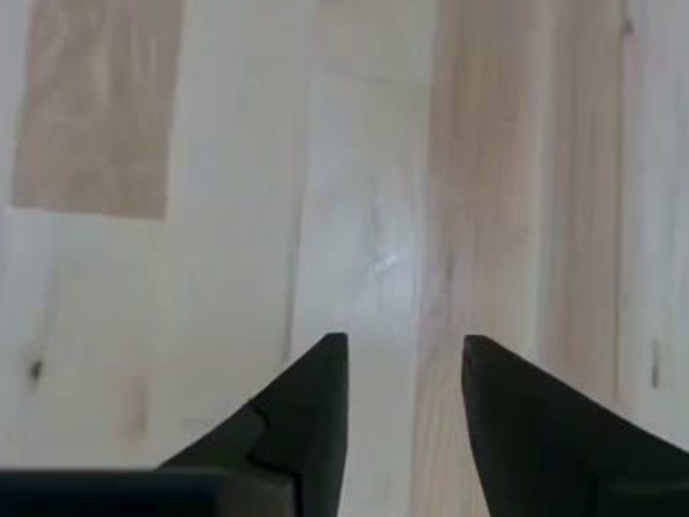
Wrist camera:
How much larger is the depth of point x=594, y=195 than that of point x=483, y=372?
~0.123 metres
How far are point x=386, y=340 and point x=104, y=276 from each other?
~0.093 metres
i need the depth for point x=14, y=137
~0.176 metres
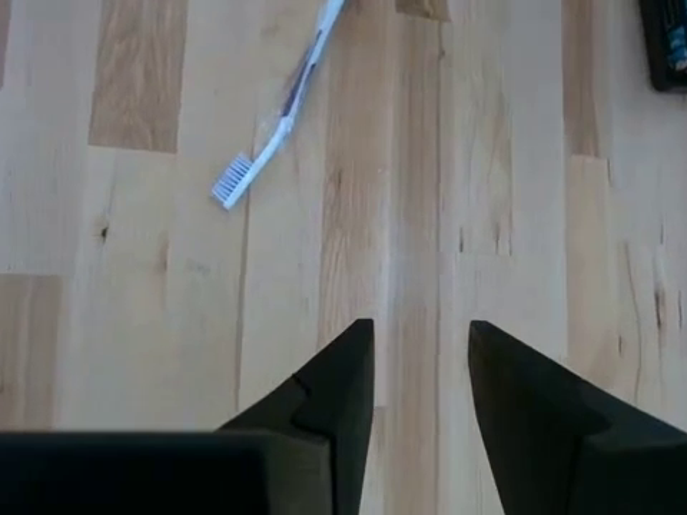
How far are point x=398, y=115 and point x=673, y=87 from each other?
~0.229 metres
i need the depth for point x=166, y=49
~0.283 metres
